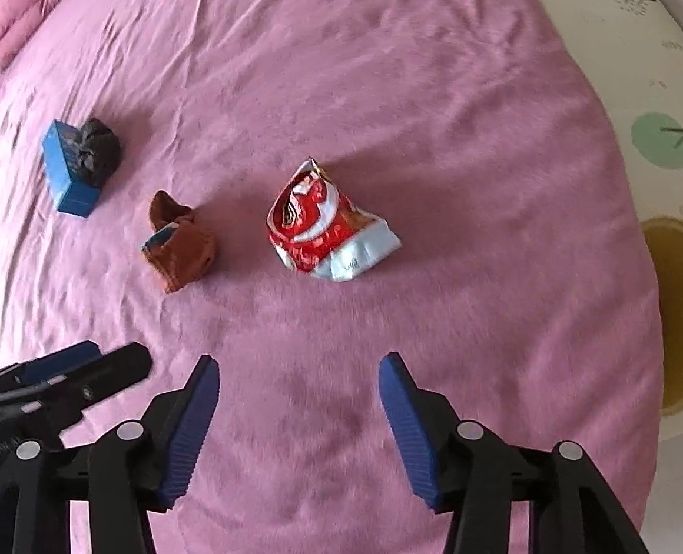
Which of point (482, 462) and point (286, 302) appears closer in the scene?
point (482, 462)

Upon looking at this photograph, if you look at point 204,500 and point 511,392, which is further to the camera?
point 204,500

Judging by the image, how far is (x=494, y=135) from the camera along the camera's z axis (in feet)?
0.721

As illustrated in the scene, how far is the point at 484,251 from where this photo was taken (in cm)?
21.2

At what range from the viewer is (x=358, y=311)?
0.230 metres

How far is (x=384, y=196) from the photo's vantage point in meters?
0.236

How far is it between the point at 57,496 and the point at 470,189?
248 millimetres

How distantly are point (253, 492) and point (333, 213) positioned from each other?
0.207 meters

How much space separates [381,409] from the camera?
21.6cm

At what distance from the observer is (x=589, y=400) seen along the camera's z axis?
0.178m

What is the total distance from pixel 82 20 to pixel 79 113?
435 mm

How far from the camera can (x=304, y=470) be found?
0.222 m

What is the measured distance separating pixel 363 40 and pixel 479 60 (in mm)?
99

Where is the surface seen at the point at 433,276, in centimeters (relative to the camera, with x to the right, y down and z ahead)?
(5.7, 0.0, 21.9)

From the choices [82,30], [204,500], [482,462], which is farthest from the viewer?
[82,30]

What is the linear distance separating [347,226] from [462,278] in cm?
7.7

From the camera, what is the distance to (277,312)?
248 mm

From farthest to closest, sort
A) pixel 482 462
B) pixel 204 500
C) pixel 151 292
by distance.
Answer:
pixel 151 292 > pixel 204 500 > pixel 482 462

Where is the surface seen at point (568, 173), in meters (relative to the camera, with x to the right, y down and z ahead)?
(0.155, -0.068, 0.202)

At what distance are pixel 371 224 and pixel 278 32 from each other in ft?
0.774

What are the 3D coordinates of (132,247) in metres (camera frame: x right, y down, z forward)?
(-0.204, -0.028, 0.312)

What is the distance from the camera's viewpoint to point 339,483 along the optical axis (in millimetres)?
214

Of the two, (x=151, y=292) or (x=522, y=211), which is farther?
(x=151, y=292)
